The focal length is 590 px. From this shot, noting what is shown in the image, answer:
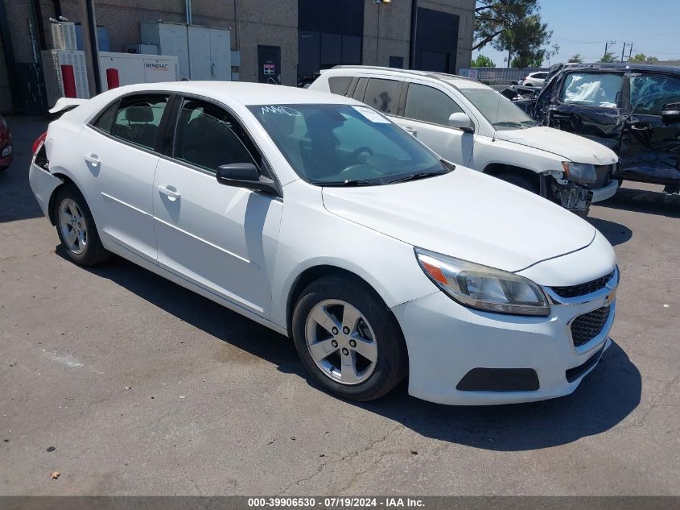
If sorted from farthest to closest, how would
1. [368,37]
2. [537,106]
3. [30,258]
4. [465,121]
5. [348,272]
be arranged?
[368,37] > [537,106] > [465,121] > [30,258] > [348,272]

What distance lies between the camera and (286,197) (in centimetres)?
351

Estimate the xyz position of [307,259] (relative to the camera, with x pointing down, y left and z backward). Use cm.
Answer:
(2, 18, -331)

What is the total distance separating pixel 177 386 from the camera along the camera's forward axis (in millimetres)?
3533

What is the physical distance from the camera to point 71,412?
10.6 feet

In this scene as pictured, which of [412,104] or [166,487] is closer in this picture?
[166,487]

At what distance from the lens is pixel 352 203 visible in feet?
11.1

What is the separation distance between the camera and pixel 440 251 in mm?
3025

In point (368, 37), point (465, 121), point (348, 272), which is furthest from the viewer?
point (368, 37)

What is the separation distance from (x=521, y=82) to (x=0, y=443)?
3085 cm

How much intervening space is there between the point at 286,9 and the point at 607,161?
50.4 ft

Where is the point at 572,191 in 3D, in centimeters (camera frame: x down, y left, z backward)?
(-71, -258, -661)

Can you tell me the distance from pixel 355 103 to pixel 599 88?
577cm

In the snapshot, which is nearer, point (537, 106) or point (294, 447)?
point (294, 447)

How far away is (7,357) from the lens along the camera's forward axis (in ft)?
12.4

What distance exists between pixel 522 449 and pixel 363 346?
3.18ft

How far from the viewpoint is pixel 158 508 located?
2559mm

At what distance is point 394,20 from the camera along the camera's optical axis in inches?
973

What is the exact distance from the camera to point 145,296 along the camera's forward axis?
4.80 meters

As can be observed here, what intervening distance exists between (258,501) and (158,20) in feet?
50.4

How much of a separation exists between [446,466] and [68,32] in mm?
13838

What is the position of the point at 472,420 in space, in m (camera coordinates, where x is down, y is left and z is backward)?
(0.92, -0.74, -3.29)

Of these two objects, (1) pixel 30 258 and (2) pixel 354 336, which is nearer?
(2) pixel 354 336
